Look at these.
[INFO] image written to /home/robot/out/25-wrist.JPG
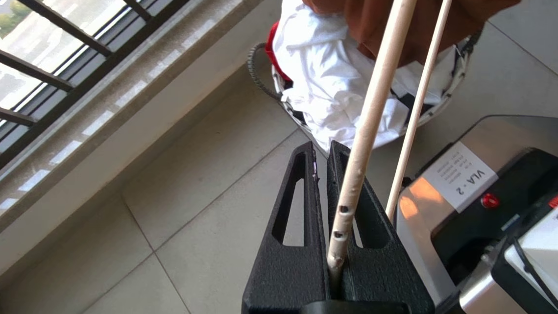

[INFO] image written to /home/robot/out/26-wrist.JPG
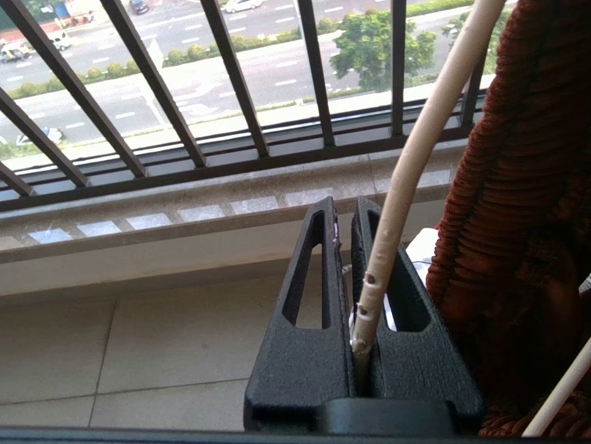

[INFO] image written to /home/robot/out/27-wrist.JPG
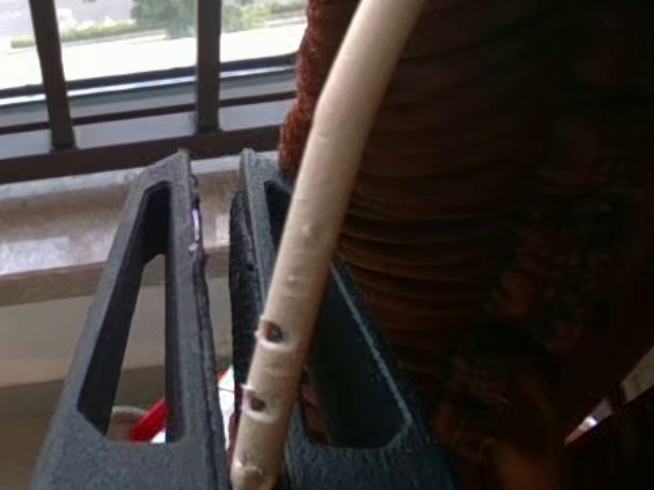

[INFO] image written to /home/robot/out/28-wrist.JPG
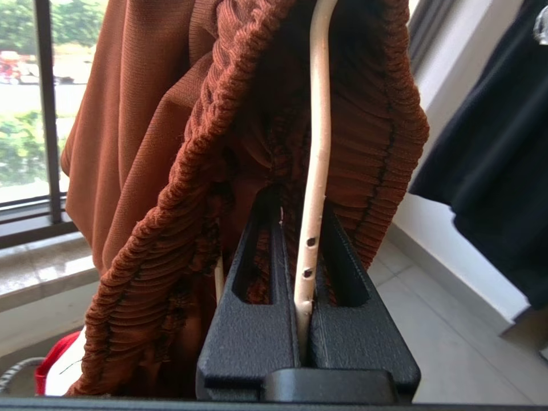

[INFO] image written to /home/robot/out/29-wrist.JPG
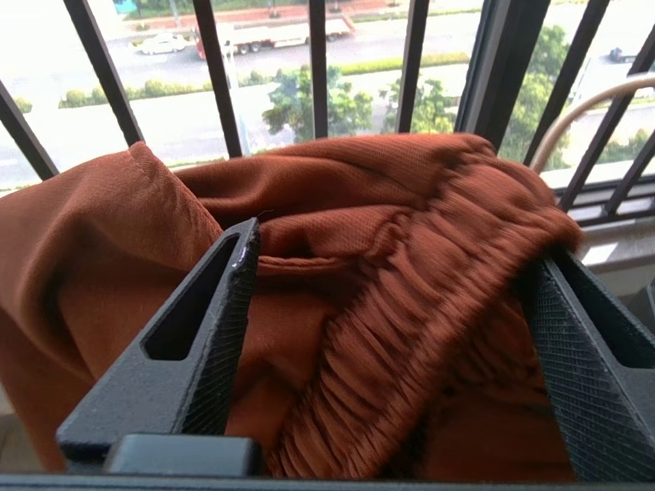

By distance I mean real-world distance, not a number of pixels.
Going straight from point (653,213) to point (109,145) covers 45 inches.
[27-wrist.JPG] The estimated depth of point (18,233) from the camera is 32 inches.
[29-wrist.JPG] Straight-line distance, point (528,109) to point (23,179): 34 inches.
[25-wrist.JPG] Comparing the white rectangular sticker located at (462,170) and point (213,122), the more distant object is point (213,122).
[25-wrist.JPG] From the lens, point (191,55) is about 34 inches away.
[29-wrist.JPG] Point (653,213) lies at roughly 39 inches from the camera.
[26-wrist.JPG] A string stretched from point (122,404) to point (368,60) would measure 36 inches.
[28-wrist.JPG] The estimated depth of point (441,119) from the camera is 48 inches.
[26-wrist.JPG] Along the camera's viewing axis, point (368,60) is 29 inches out.
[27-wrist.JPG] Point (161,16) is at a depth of 31 inches.
